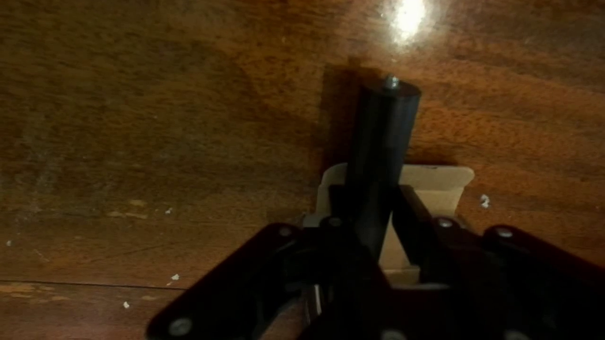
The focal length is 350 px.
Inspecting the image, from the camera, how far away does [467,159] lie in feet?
0.638

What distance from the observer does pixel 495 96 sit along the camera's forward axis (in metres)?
0.177

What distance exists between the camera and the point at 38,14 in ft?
0.446

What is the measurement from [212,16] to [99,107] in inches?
2.62

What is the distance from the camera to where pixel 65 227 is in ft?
0.614

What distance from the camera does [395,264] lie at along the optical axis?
22.7cm

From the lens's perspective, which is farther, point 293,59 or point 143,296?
point 143,296

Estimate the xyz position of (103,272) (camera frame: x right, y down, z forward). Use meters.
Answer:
(-0.120, 0.060, 0.206)

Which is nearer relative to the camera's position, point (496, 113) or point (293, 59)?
point (293, 59)

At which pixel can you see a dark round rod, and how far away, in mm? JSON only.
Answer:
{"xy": [384, 124], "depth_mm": 143}

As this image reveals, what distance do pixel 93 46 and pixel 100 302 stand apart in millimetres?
159

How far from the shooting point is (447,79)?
16.9cm

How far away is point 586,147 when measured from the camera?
20.0 centimetres

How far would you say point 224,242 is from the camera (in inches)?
8.08

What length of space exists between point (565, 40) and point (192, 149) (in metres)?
0.188

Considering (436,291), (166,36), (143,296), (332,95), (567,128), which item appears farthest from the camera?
(143,296)

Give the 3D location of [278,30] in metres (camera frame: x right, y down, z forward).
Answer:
(-0.012, -0.061, 0.149)

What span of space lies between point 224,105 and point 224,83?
1.0 cm
